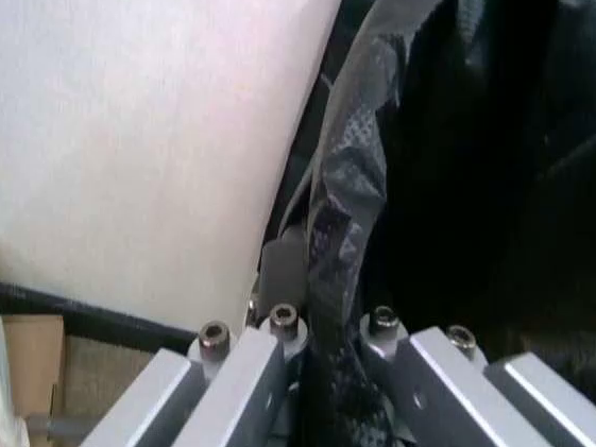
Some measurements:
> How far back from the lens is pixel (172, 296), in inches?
17.6 inches.
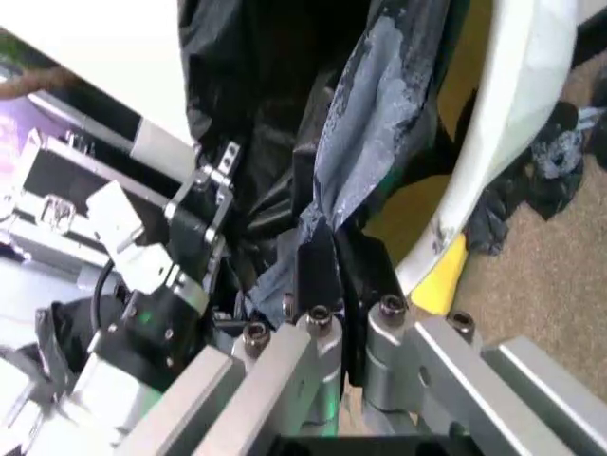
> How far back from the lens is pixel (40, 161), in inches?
36.6 inches.
